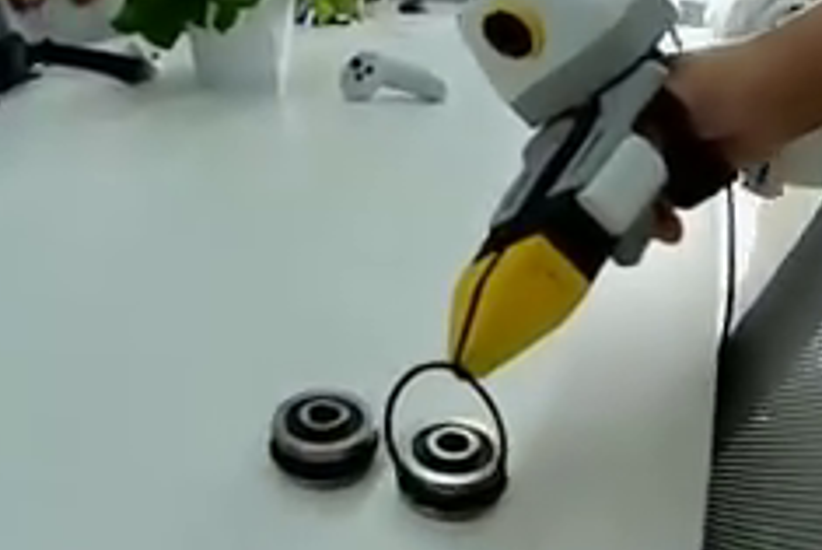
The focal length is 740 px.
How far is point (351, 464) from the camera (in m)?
0.277
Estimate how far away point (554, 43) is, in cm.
27.2
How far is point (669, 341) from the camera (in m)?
0.386
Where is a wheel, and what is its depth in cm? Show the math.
Pixel: (323, 436)
Edge pixels: (271, 437), (379, 437)
Span in pixels = 379 - 271 = 108 px
True span ≈ 4.2 cm
Distance = focal length × true span / span in pixels = 740 × 4.2 / 108 = 28.8 cm
